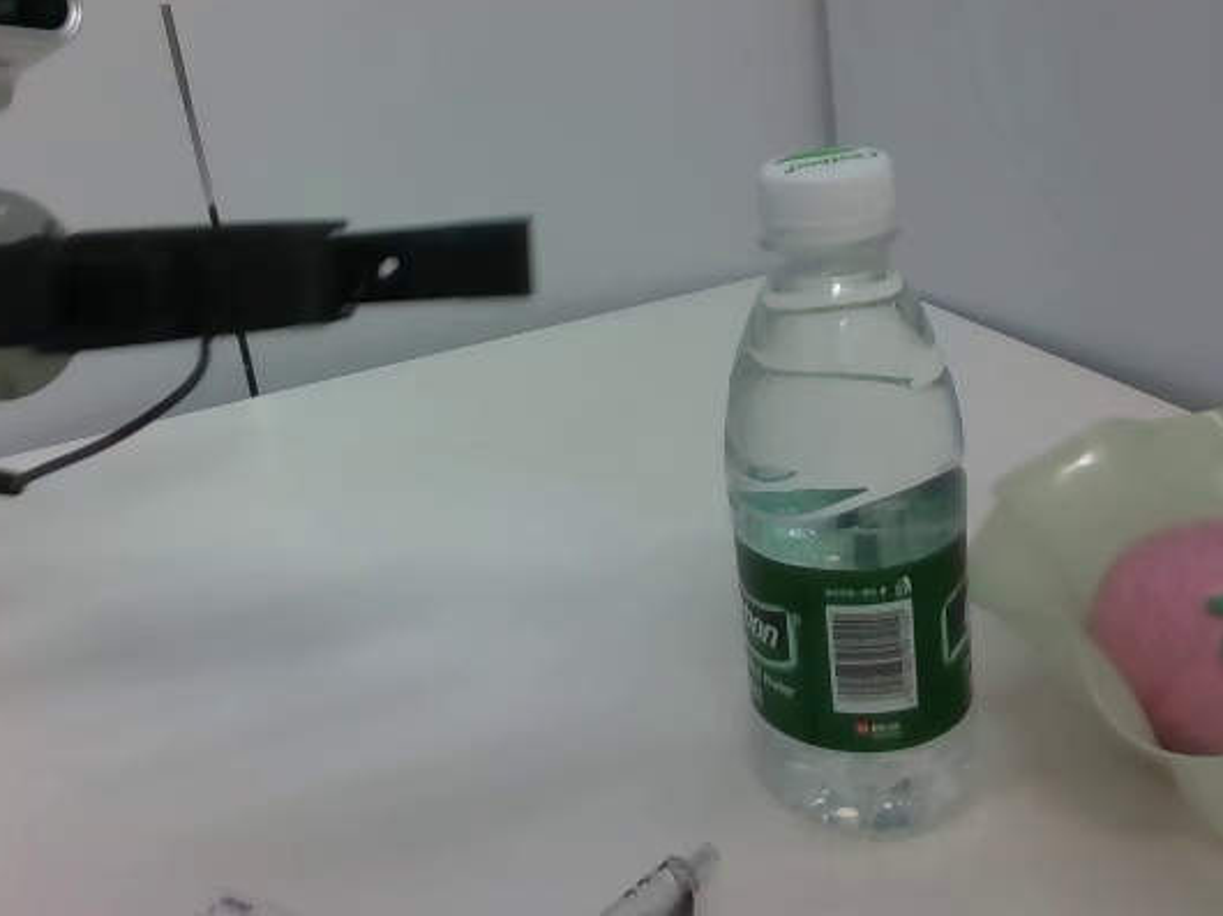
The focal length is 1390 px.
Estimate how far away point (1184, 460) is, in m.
0.448
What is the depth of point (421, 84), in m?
0.750
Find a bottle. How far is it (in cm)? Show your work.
Pixel: (845, 476)
Endpoints: (830, 150), (862, 832)
Size in the image = √((862 - 830)² + (832 - 150)²) = 683 px
True size ≈ 17.9 cm
Distance = focal length × true size / size in the image = 1390 × 17.9 / 683 = 36.4 cm
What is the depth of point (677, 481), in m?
0.593
